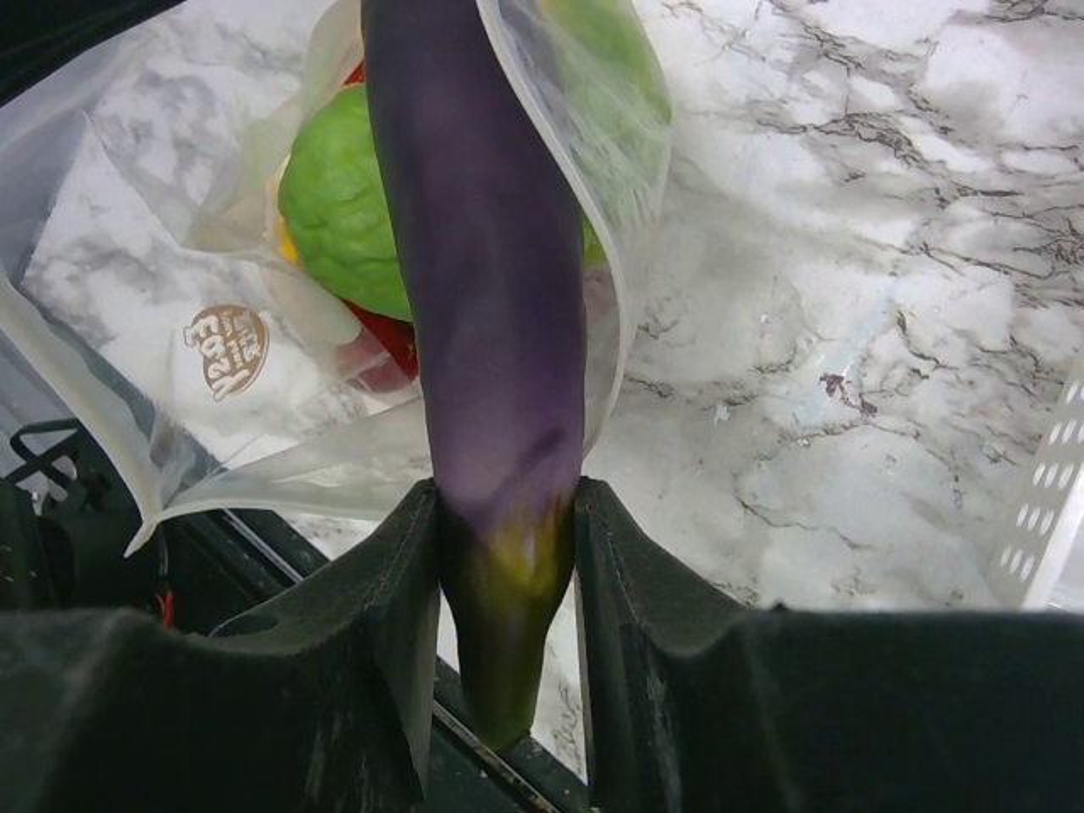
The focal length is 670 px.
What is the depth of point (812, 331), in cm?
27.4
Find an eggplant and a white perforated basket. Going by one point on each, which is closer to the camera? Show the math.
Eggplant: at (483, 210), depth: about 13.6 cm
White perforated basket: at (1037, 568), depth: about 17.3 cm
Depths: 13.6 < 17.3
Closer to the camera: eggplant
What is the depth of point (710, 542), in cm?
28.5
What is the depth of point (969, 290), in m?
0.253
